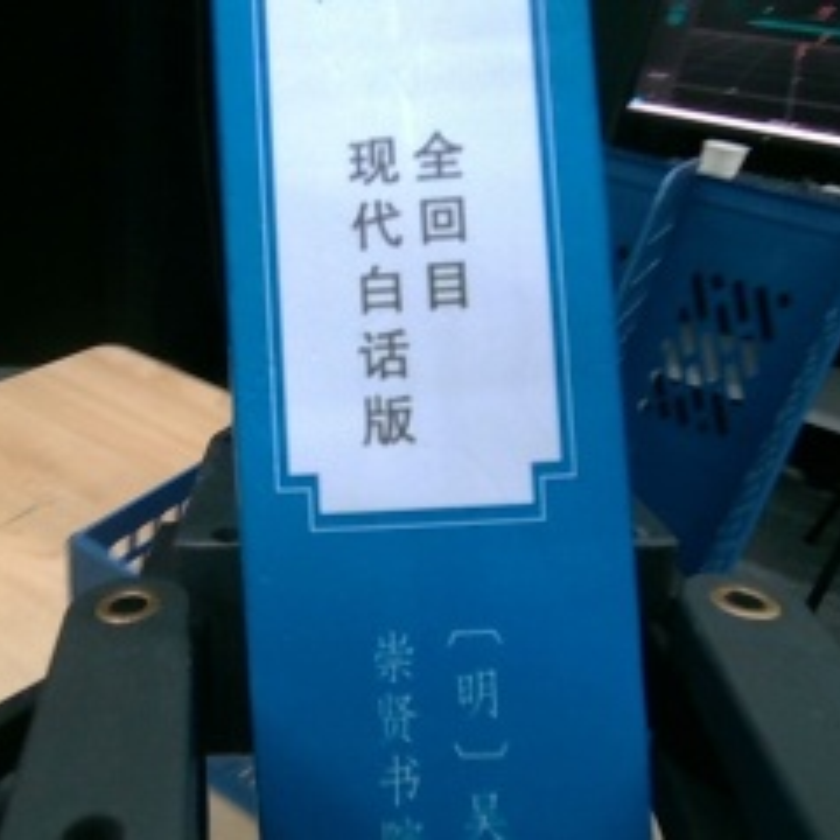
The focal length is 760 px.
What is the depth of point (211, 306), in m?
1.832
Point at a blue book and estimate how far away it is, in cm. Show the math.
Position in the image: (442, 610)
Edge pixels: (237, 431), (618, 406)
Apparent span = √((618 - 237)² + (431 - 406)²) = 382 px
Real span ≈ 3.4 cm
Depth = focal length · real span / apparent span = 760 · 3.4 / 382 = 6.8 cm
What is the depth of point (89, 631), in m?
0.069
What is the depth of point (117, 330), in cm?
170.6
